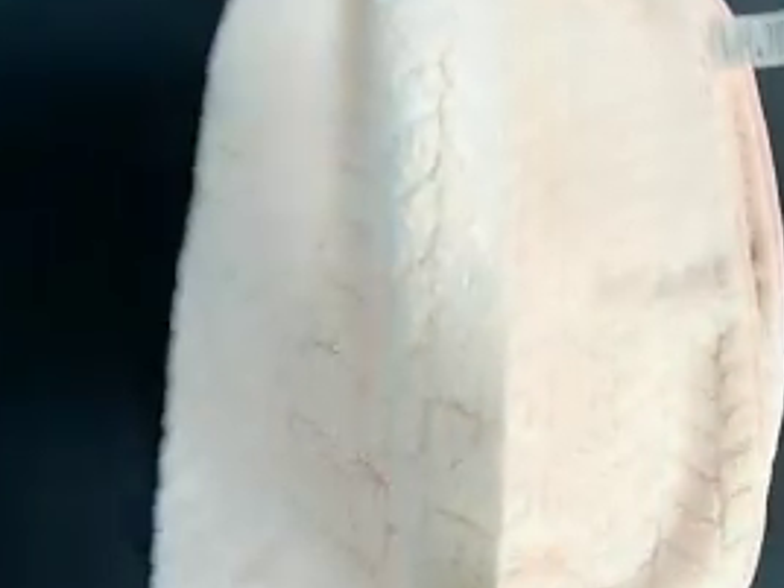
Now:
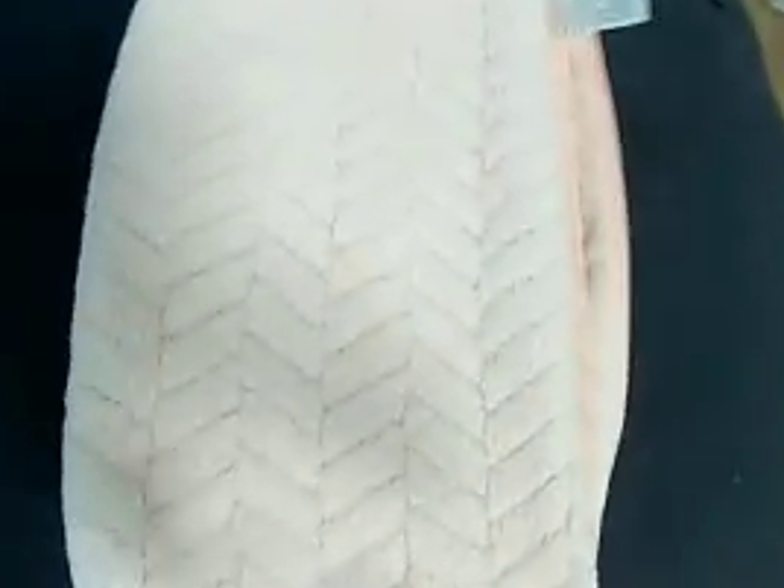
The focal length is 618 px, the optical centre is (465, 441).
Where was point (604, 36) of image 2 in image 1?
[758, 72]
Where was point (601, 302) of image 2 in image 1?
[759, 315]
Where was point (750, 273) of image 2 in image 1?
out of view
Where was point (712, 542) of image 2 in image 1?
out of view
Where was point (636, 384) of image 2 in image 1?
out of view
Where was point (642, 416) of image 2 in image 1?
out of view
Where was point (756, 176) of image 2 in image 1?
out of view
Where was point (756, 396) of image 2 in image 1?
out of view
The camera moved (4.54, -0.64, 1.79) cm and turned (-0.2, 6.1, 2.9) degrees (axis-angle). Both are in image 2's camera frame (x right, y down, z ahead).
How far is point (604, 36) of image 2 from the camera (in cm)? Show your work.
In image 1: (758, 72)
Lens distortion: too large to triangulate
Depth ≈ 26.6 cm
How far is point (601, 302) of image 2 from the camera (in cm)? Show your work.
In image 1: (759, 315)
Lens distortion: too large to triangulate
Depth ≈ 24.1 cm
